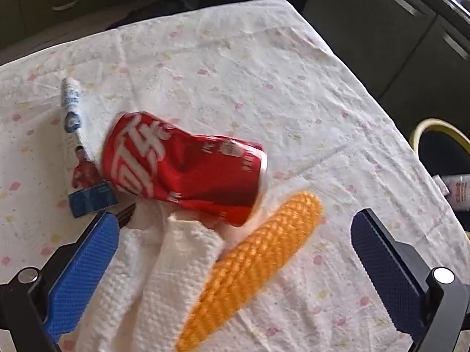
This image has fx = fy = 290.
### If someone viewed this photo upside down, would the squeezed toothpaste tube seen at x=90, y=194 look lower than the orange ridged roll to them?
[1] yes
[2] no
[1]

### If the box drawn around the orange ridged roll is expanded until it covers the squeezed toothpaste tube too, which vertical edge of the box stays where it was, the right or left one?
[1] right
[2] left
[1]

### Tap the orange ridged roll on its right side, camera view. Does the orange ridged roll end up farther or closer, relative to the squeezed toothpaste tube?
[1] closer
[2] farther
[1]

